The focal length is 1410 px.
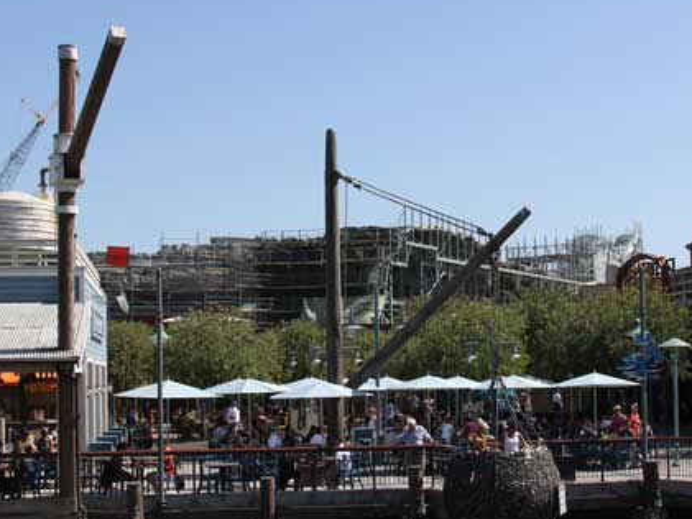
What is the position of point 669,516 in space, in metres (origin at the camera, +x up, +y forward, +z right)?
(-5.30, 28.93, 6.67)

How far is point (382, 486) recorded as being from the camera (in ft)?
92.4

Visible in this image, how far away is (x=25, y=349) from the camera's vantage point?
2732cm

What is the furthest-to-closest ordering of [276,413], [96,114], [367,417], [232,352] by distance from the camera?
[232,352]
[276,413]
[367,417]
[96,114]

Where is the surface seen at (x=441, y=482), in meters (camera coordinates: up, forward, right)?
(-4.48, 28.30, 1.92)

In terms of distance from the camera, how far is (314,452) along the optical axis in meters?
28.1

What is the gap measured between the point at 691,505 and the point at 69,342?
12378 mm

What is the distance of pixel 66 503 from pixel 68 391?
2069 mm

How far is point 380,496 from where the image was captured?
91.0 feet

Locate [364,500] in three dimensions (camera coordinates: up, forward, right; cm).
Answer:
(-474, 2770, 36)

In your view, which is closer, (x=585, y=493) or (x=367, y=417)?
(x=585, y=493)

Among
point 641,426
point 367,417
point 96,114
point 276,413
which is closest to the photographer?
point 96,114

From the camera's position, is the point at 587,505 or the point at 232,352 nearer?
the point at 587,505

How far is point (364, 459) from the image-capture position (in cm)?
2865

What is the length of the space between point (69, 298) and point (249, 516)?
18.0ft

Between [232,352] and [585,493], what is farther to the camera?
[232,352]

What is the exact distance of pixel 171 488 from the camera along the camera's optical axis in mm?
28375

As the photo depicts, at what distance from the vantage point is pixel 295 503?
90.2ft

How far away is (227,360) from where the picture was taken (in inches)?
2420

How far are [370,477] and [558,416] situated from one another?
486 inches

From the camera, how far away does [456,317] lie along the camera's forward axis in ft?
188

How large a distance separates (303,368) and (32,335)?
37.8 meters

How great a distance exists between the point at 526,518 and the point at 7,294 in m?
13.6
